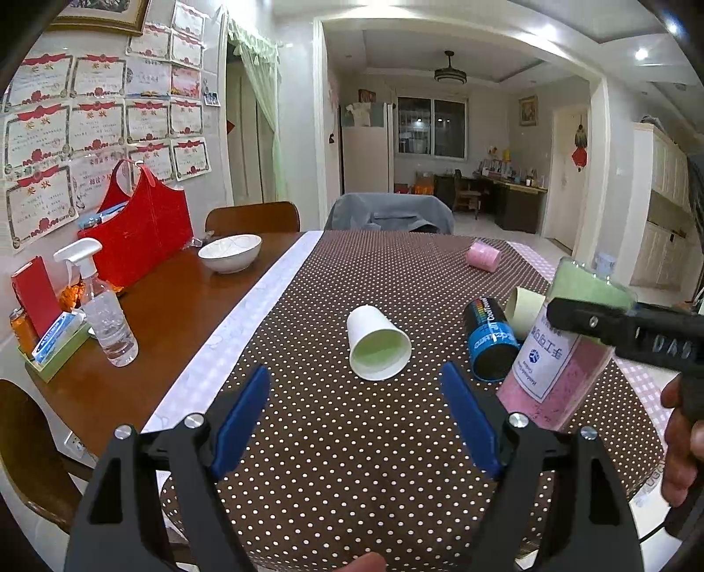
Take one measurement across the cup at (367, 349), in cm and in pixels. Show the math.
True size: about 7.2 cm
Edge pixels: (351, 368), (392, 323)
Size in the image = sqrt((392 - 351)^2 + (368 - 323)^2) = 61 px
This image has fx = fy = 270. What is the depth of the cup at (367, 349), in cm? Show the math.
Depth = focal length * true size / size in the image = 270 * 7.2 / 61 = 31.9 cm
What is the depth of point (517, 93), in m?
3.19
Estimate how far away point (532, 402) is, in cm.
14.4
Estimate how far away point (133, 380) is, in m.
0.29
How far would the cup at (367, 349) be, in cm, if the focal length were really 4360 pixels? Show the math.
Depth = focal length * true size / size in the image = 4360 * 7.2 / 61 = 514.6 cm
